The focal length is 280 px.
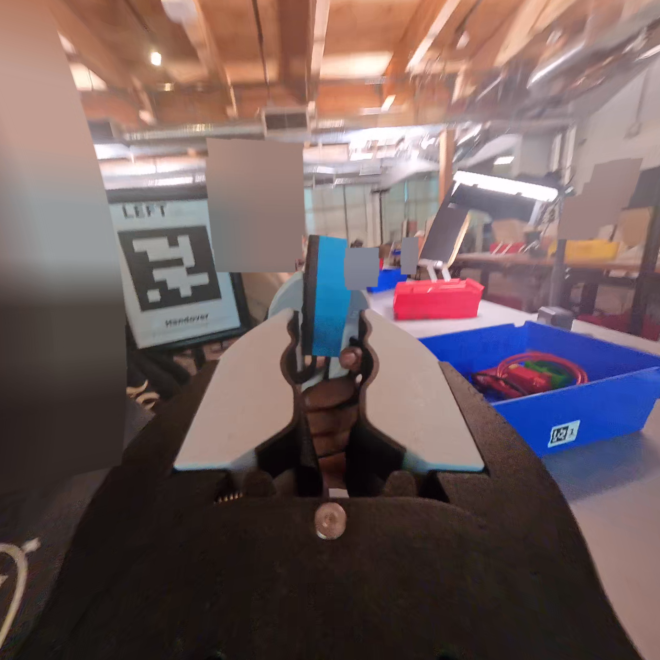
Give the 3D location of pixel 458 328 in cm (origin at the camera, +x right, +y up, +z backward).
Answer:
(40.6, 0.4, -87.6)

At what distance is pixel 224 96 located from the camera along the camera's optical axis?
13.285 ft

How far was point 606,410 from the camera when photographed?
0.335 meters

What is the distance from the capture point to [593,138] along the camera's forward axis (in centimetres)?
436.7

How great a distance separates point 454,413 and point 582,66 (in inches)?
223.97

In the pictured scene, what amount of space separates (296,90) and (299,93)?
4.7cm

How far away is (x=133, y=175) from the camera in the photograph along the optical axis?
4.706 m

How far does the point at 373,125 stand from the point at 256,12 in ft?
6.600

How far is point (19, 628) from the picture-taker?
0.490ft

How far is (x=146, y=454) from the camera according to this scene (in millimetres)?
64

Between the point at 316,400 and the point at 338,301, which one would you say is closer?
the point at 338,301

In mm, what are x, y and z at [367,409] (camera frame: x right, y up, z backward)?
(10, -22, -76)

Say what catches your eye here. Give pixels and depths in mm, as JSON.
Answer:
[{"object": "framed marker board", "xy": [171, 271], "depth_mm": 546}, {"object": "blue bin", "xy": [579, 410], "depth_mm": 323}, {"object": "grey table", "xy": [607, 493], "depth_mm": 292}, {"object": "red bin", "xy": [436, 298], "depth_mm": 968}, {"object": "block", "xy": [330, 296], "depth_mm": 135}]

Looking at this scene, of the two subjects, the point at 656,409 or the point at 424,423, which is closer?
the point at 424,423

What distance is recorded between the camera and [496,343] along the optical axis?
519 mm

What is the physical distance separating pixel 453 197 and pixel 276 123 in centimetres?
423.4

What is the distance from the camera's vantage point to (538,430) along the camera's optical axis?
1.052 ft

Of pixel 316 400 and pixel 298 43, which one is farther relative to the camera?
pixel 298 43
